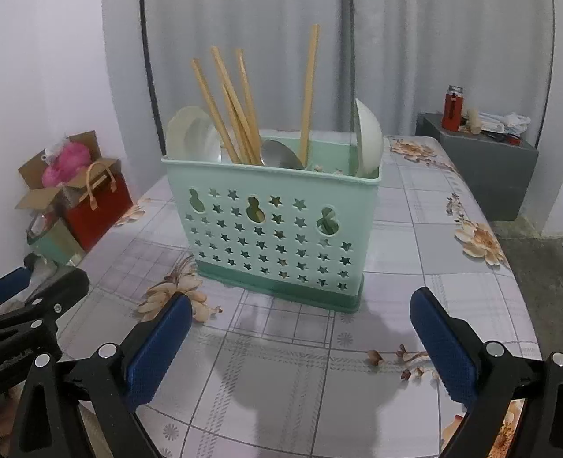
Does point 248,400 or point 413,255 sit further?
point 413,255

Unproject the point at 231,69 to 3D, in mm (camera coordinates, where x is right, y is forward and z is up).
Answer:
(-239, 1077, 726)

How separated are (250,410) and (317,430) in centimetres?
5.5

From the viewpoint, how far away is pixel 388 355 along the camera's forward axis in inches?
8.19

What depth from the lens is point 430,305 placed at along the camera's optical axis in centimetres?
8.1

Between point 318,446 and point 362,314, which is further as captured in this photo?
point 362,314

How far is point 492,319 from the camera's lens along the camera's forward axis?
20.5 centimetres

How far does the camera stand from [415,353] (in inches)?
8.00

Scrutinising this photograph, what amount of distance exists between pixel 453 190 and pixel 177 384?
0.490m

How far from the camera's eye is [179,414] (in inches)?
6.93

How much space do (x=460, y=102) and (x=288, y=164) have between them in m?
1.031

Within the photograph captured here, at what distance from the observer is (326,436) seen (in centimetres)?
15.9

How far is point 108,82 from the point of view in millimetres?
873

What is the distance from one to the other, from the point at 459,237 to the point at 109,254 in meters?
0.487

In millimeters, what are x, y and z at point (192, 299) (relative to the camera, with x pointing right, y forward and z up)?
(-96, 275, -76)

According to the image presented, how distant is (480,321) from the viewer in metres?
0.208

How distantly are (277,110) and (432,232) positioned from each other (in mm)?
1020

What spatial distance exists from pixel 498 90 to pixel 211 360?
5.061 ft

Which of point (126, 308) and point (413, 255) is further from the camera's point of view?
point (413, 255)

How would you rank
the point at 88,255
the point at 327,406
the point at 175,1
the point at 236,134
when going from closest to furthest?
the point at 327,406, the point at 236,134, the point at 88,255, the point at 175,1

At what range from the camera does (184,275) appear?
0.303m

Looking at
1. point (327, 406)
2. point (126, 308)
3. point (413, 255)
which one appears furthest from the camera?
point (413, 255)

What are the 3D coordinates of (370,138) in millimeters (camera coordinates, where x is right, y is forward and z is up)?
(55, 157, 56)
